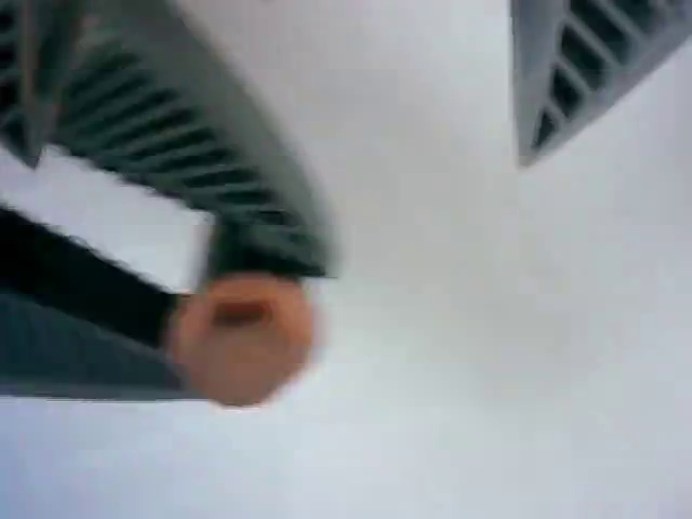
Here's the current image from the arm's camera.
pixel x=500, y=64 range from camera (cm)	30.0
Euclidean pixel x=395, y=24–pixel x=500, y=64 (cm)	6.9
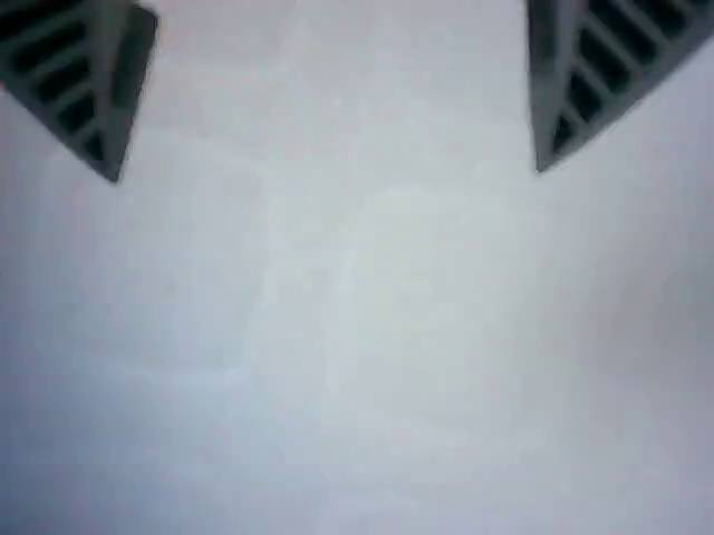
pixel x=41, y=419 range from camera (cm)	22.3
Euclidean pixel x=702, y=194–pixel x=513, y=422 (cm)	14.8
